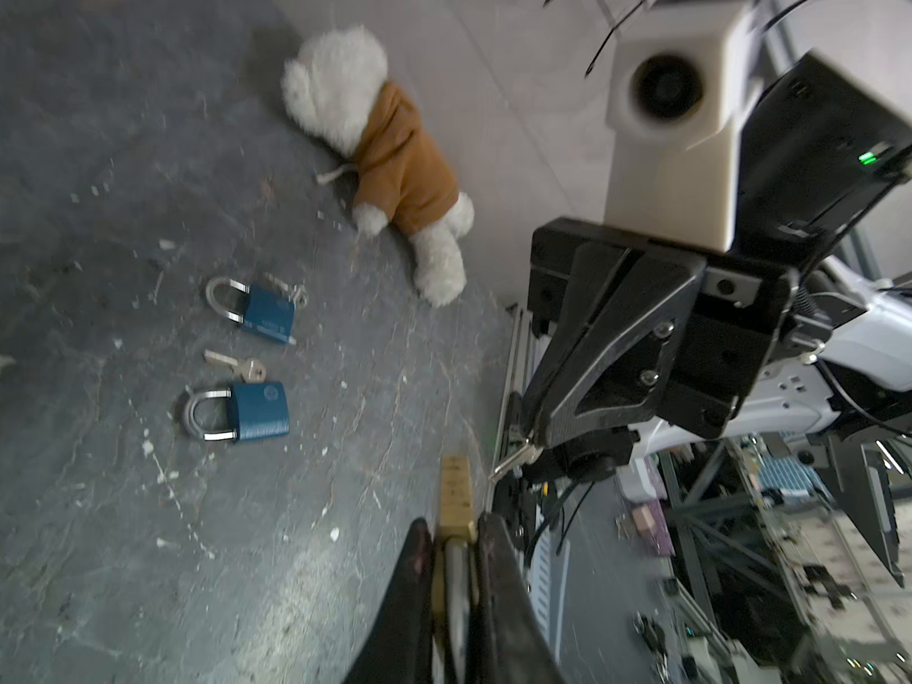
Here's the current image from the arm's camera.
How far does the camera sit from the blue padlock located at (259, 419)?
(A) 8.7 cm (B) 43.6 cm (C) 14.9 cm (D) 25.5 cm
(D)
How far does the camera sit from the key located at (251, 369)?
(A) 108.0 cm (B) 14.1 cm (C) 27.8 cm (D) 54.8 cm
(C)
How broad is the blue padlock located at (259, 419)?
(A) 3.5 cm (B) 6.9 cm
(A)
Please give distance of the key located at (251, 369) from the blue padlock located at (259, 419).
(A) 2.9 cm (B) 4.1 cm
(B)
